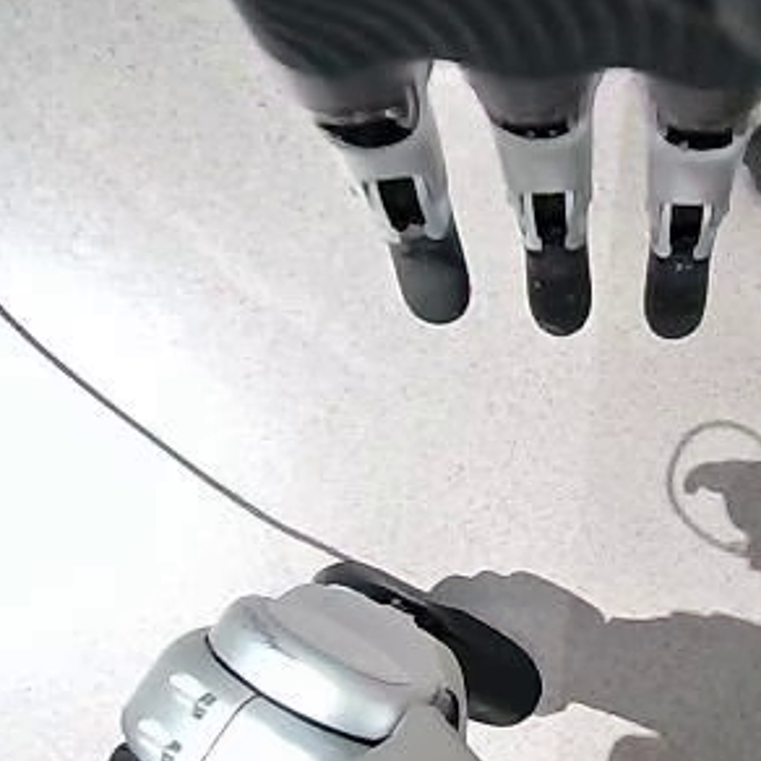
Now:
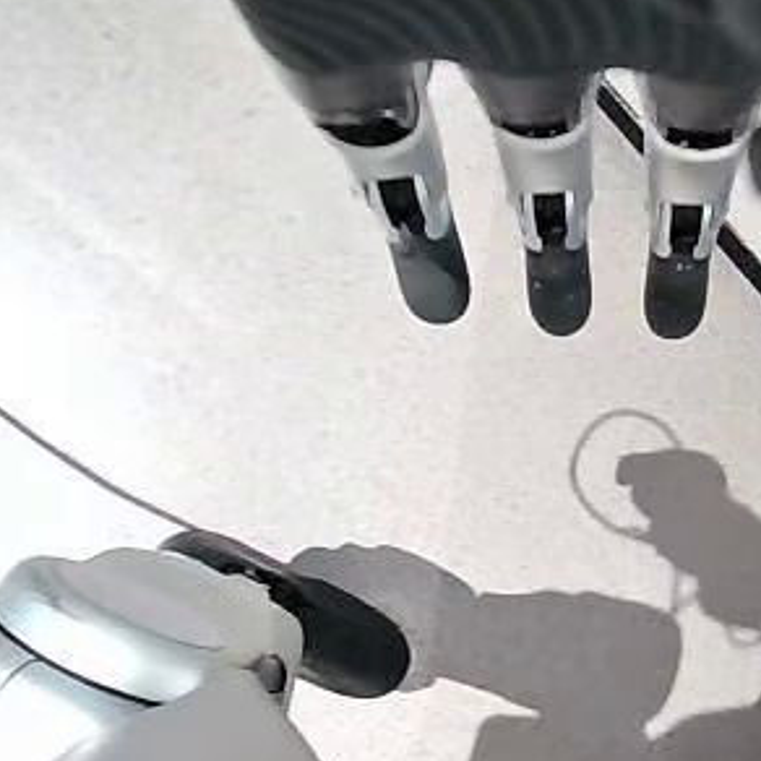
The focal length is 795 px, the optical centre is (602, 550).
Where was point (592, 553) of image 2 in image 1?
[716, 576]
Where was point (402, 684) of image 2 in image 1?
[536, 709]
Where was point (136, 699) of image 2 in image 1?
[347, 736]
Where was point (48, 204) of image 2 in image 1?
[213, 264]
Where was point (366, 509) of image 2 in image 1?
[499, 538]
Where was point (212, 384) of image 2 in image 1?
[358, 424]
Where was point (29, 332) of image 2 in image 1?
[198, 382]
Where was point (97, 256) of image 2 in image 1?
[257, 309]
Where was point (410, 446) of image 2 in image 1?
[539, 476]
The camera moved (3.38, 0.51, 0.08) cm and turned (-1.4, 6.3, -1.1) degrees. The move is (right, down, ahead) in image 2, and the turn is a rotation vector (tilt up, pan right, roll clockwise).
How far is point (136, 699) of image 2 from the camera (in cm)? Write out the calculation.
Same point in image 1: (347, 736)
Lens distortion: too large to triangulate
Depth ≈ 26.4 cm
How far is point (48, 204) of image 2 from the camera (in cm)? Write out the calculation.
Same point in image 1: (213, 264)
Lens distortion: too large to triangulate
Depth ≈ 57.1 cm
